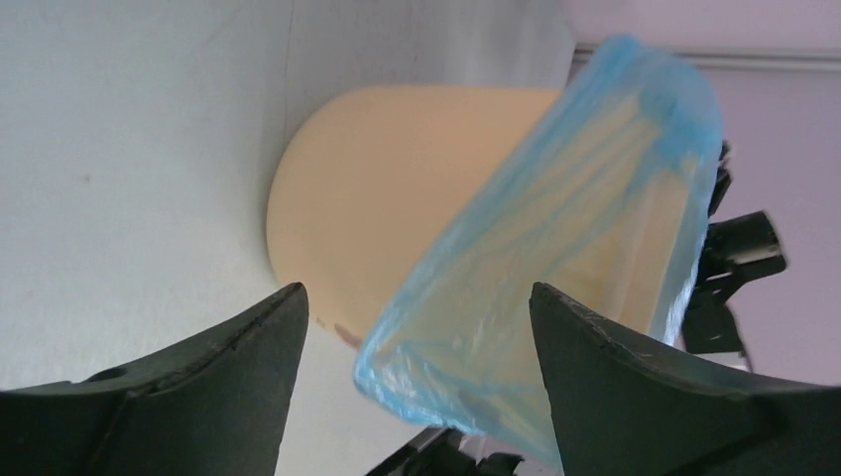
* **lateral correction for the bag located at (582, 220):** right
* **forward gap from fingertips along the tool axis to the bag (centimeters):** 4.0
